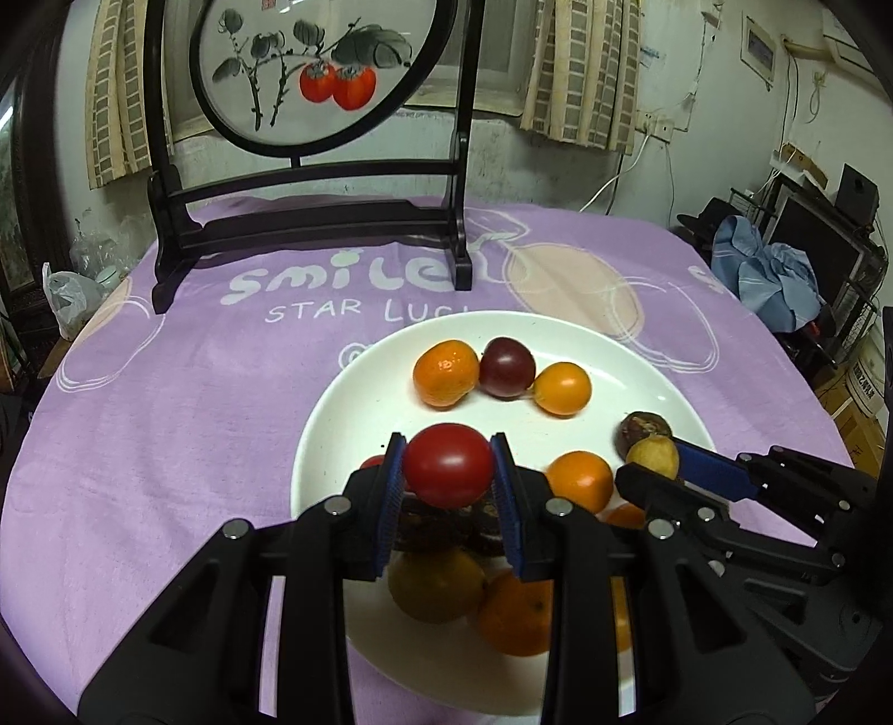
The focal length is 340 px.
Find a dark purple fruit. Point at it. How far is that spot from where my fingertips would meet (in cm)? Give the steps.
Where the fingertips would meet: pixel (445, 443), depth ≈ 13.1 cm
Dark purple fruit: pixel (507, 366), depth ≈ 21.2 cm
Ahead = object depth − fingertip depth = 21.2 − 13.1 = 8.1 cm
Right of the fingertips ≈ 3.8 cm
Down from the fingertips ≈ -2.7 cm
Distance = √(ahead² + right² + down²) = √(8.1² + 3.8² + (-2.7)²) = 9.3 cm
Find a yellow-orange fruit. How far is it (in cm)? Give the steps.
Position in the image: (562, 388)
Opposite edges: (550, 414), (575, 364)
Size in pixels = √((575 − 550)² + (414 − 364)²) = 56 px
Real size ≈ 3.6 cm
Distance from the camera = focal length × real size ÷ size in pixels = 340 × 3.6 ÷ 56 = 21.9 cm
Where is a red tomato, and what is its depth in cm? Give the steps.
Position in the image: (447, 464)
Opposite edges: (402, 466), (494, 466)
Size in pixels = 494 − 402 = 92 px
Real size ≈ 2.9 cm
Distance from the camera = focal length × real size ÷ size in pixels = 340 × 2.9 ÷ 92 = 10.7 cm
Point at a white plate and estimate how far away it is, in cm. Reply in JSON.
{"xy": [346, 402], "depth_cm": 19.4}
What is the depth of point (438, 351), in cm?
20.4
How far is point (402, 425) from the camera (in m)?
0.209
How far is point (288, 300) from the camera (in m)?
0.289
